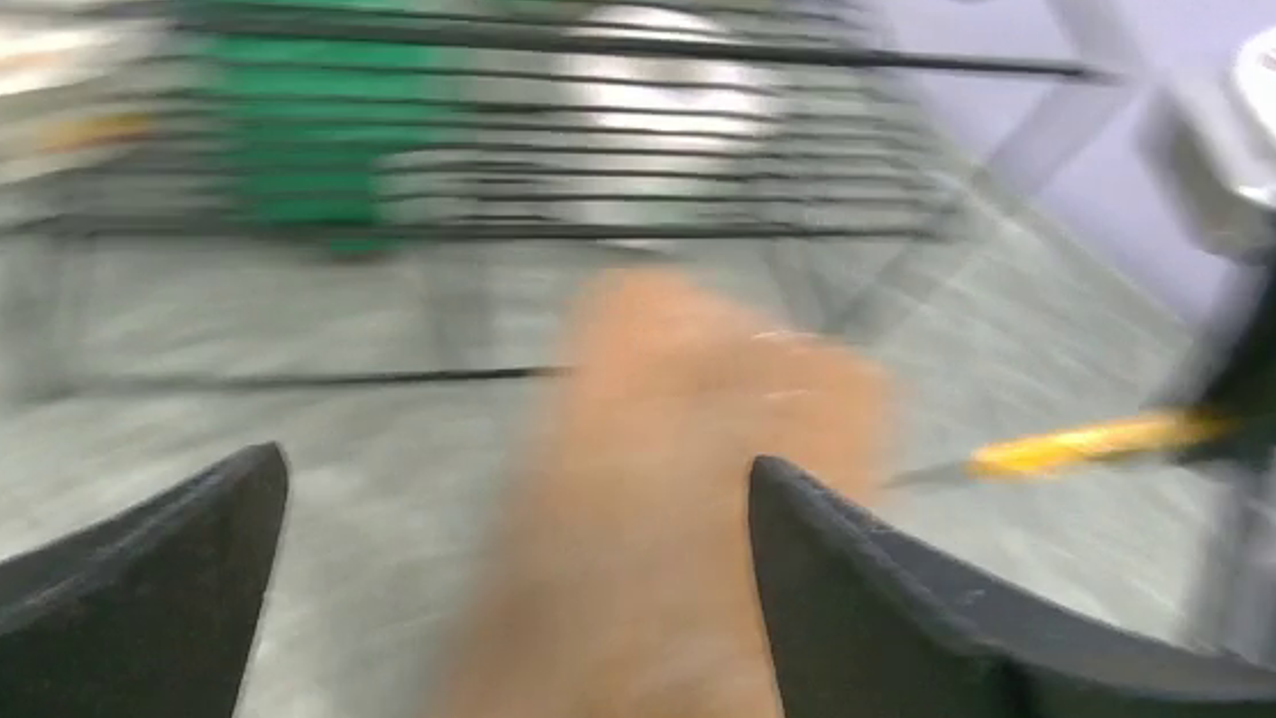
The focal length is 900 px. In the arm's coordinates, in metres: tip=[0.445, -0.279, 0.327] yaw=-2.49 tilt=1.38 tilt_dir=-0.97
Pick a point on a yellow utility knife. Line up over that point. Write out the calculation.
Yellow utility knife: pixel (1150, 434)
Spot straight below the gripper: (376, 709)
Error right in the picture ≈ 0.256 m
Error up in the picture ≈ 0.078 m
Picture right, in the arm's axes = (cos(yaw), sin(yaw)) = (cos(-2.49), sin(-2.49)) = (-0.795, -0.606)
Picture up, in the arm's axes = (-sin(yaw), cos(yaw)) = (0.606, -0.795)
Move = error right × picture right + error up × picture up = 0.256 × (-0.795, -0.606) + 0.078 × (0.606, -0.795) = (-0.156, -0.217) m
Target = tip + move = (0.445, -0.279) + (-0.156, -0.217) = (0.289, -0.496) m
Distance to move = √((-0.156)² + (-0.217)²) = 0.267 m
Lined up already (within 0.02 m)? 0.267 ≥ 0.02, so no
